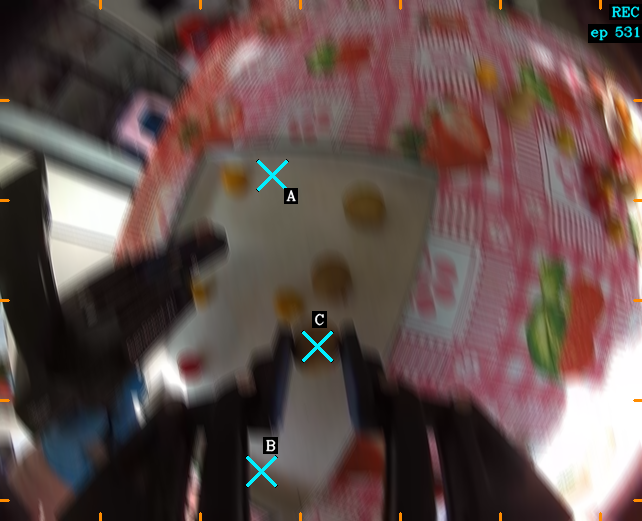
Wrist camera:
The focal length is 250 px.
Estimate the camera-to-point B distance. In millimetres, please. 168 mm
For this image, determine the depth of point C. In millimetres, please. 110 mm
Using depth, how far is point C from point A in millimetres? 158 mm
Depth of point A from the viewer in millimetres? 204 mm
